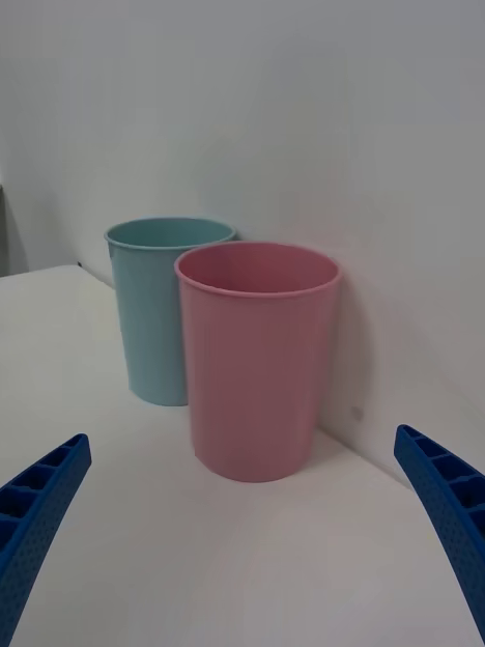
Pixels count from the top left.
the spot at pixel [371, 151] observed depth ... 36.8 cm
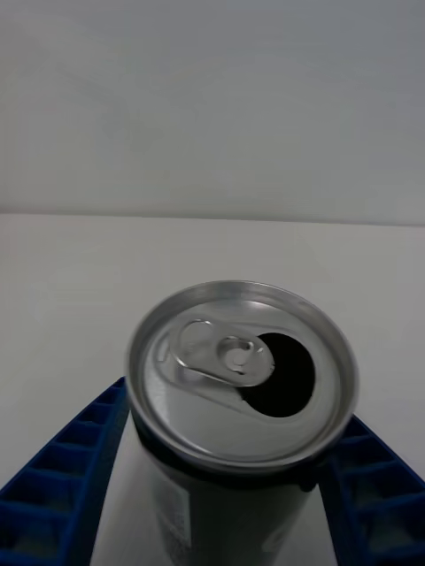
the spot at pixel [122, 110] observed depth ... 28.5 cm
